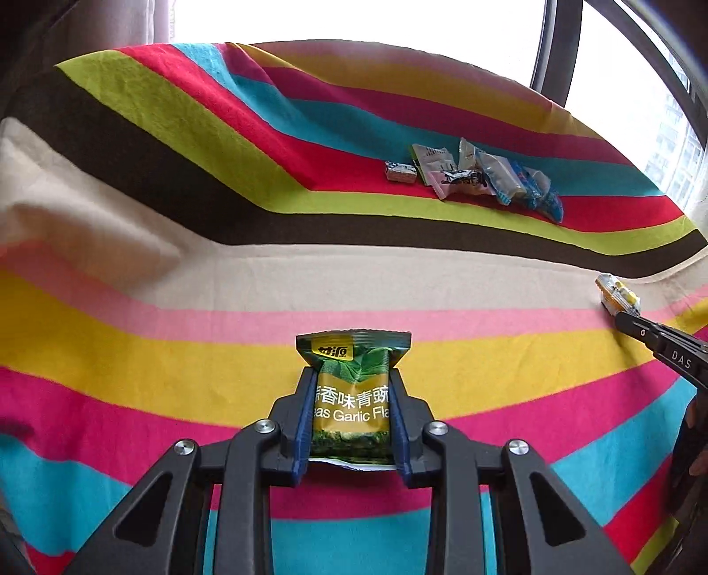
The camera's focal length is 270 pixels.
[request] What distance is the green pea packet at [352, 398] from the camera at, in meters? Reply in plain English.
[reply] The green pea packet at [352, 398] is at a depth of 0.099 m.
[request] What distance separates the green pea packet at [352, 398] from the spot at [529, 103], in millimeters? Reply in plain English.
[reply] The real-world distance between the green pea packet at [352, 398] and the spot at [529, 103] is approximately 433 mm.
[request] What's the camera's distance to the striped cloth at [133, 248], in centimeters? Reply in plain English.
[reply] In camera coordinates, the striped cloth at [133, 248] has a depth of 12.7 cm.
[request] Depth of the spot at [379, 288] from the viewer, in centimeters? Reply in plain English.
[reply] The spot at [379, 288] has a depth from the camera of 17.1 cm.
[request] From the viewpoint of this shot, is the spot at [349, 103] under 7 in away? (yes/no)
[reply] no
